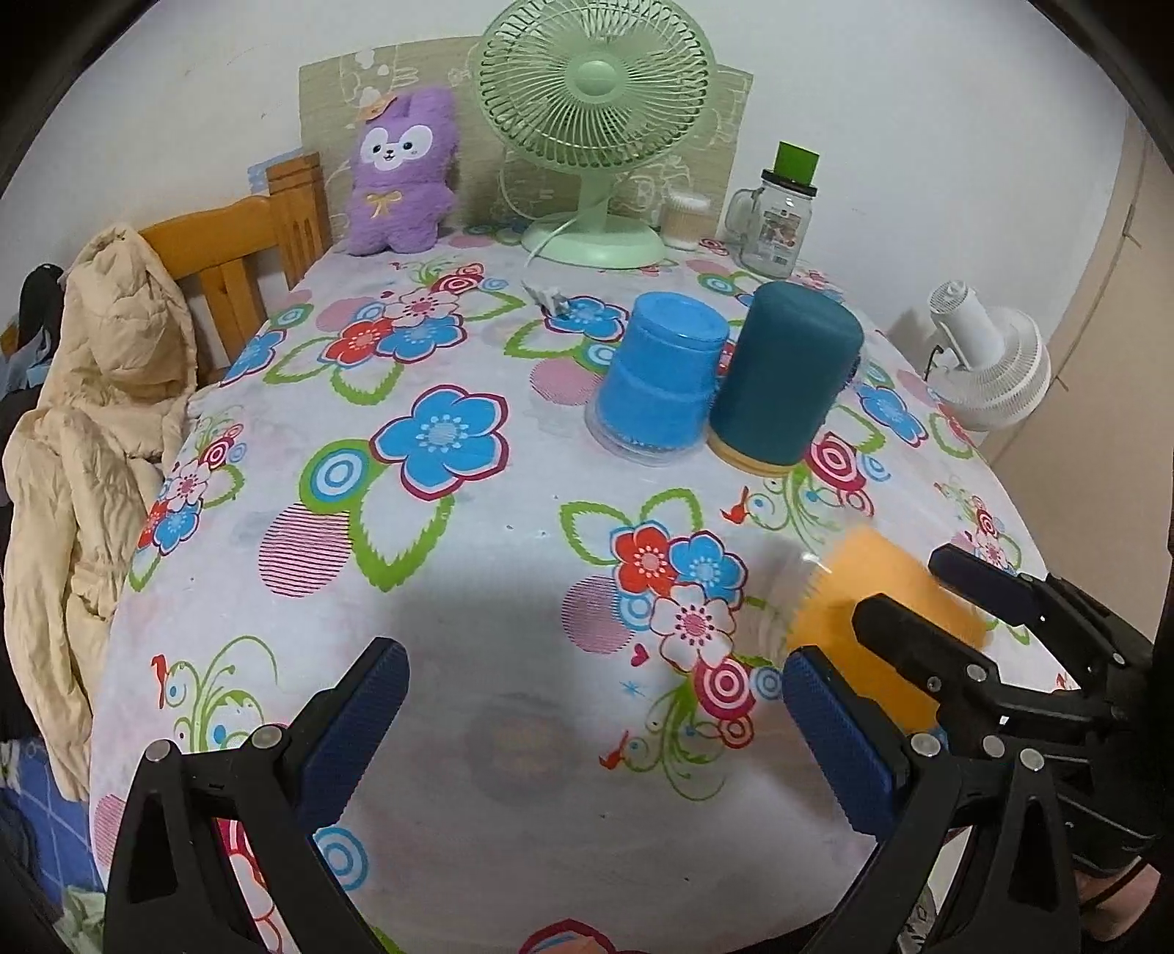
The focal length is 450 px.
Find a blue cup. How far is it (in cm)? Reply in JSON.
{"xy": [654, 398], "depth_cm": 23.5}
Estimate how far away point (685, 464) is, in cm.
26.8
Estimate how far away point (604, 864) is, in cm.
13.5
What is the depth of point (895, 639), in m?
0.113
